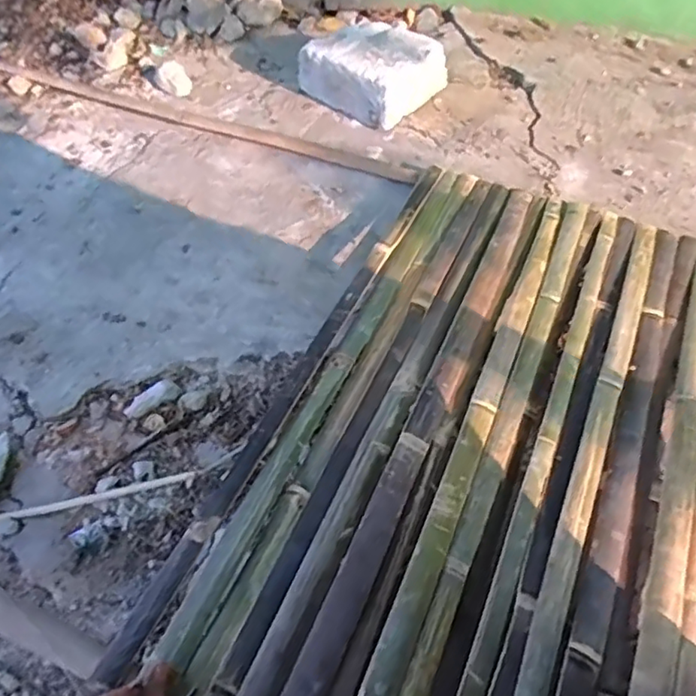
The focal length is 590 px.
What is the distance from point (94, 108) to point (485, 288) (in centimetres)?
92.2

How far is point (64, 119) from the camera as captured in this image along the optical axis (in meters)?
1.22

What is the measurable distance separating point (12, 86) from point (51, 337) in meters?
0.75

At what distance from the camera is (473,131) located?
3.735 ft

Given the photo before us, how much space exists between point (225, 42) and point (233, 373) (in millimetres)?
950

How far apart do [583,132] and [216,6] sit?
0.90 m

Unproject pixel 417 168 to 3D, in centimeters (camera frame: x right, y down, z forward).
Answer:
(12.3, -31.6, 104.9)

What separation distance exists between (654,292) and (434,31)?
868 millimetres

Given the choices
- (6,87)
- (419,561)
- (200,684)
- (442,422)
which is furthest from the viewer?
(6,87)

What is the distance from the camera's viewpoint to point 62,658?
1.738 ft

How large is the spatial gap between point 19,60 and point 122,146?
17.30 inches

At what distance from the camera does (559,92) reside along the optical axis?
1178 millimetres

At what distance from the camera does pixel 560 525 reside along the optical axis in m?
0.61

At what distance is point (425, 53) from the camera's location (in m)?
1.11

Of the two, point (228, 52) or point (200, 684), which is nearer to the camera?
point (200, 684)

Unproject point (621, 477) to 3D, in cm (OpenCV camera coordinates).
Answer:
(30.3, 14.4, 65.9)

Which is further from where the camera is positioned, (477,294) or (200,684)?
(477,294)

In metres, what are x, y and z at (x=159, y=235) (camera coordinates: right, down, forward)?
(-0.308, -0.184, 0.973)

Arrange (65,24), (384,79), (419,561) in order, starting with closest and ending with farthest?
(419,561), (384,79), (65,24)

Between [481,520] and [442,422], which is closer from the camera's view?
[481,520]

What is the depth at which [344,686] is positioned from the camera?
522mm

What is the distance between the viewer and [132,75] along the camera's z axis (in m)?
1.29

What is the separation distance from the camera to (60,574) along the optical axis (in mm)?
645
